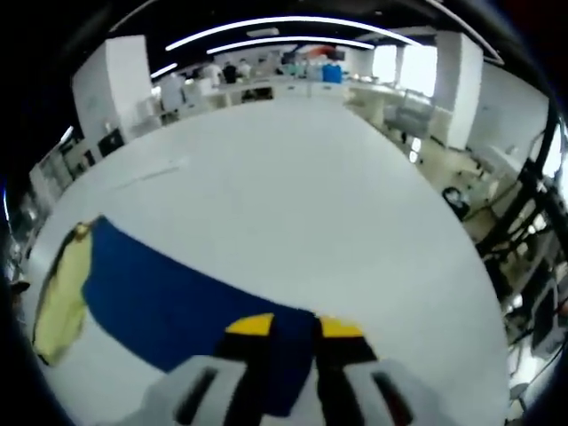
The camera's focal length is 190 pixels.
How far is the blue sleeve at (168, 293) from me, looking through this camera in inches? Tell me briefly.
=> The depth is 5.9 inches.
How far is the point at (169, 224) from me, looking through this camera in inches? Tell me briefly.
=> The depth is 8.3 inches.
How far is the point at (321, 297) from me, looking through this camera in inches? Tell me briefly.
=> The depth is 5.7 inches.
How far is the point at (264, 116) from me, looking through this camera in inches? Tell me briefly.
=> The depth is 19.7 inches.
How far is the point at (333, 235) from me, looking through this camera in inches? Tell me briefly.
=> The depth is 7.3 inches.
How far is the point at (290, 193) from me, looking through this camera in inches? Tell me briefly.
=> The depth is 9.3 inches.
